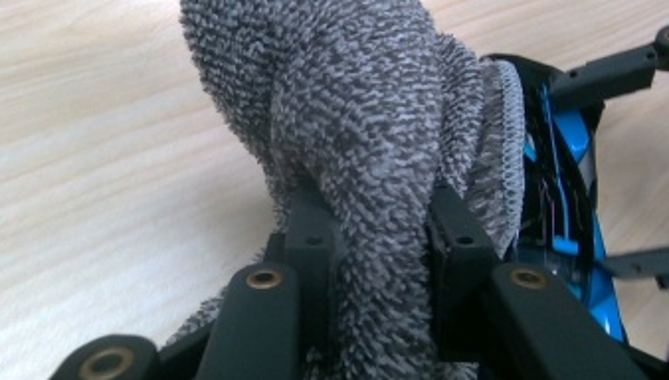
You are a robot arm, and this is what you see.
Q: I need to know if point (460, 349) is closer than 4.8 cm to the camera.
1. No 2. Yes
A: 1. No
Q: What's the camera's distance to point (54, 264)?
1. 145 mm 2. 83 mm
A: 1. 145 mm
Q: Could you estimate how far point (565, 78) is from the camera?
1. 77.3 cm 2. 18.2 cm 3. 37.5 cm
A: 2. 18.2 cm
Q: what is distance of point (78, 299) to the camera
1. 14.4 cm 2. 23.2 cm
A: 1. 14.4 cm
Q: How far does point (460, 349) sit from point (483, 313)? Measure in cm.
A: 1.0 cm
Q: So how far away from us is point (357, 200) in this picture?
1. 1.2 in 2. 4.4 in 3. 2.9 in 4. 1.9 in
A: 3. 2.9 in
